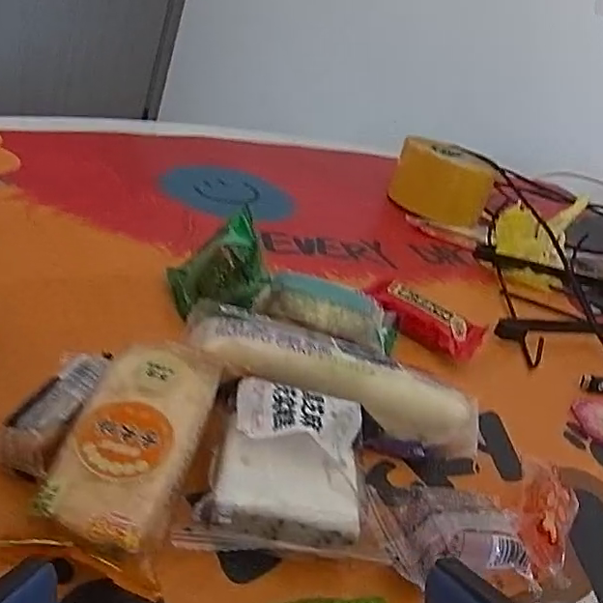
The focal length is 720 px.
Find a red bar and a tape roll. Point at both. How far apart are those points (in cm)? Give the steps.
Red bar: pixel (431, 318), depth ≈ 37.3 cm
Tape roll: pixel (441, 178), depth ≈ 52.2 cm
Offset in the image plane ≈ 13.8 cm
Depth offset = 52.2 − 37.3 = 14.9 cm
Total distance = √(offset in the image plane² + depth offset²) = √(13.8² + 14.9²) = 20.3 cm
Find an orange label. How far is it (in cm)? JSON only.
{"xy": [129, 450], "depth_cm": 22.2}
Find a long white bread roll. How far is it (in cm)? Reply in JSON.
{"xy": [330, 363], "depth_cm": 28.5}
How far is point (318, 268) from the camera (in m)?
0.42
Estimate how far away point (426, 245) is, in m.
0.50
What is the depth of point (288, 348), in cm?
28.5
